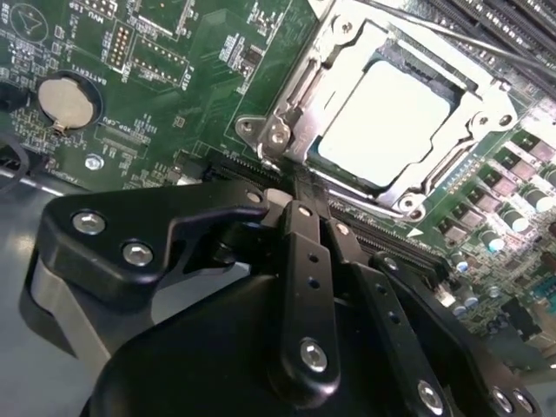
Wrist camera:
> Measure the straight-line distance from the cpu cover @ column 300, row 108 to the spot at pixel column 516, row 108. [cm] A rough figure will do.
About 9 cm
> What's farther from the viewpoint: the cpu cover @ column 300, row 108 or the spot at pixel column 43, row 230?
The cpu cover @ column 300, row 108
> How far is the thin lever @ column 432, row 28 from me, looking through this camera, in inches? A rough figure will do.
About 5 in
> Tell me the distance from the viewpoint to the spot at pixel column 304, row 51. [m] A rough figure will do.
About 0.13 m
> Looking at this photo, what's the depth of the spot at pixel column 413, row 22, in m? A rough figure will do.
About 0.12 m
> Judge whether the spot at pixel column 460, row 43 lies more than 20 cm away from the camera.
No
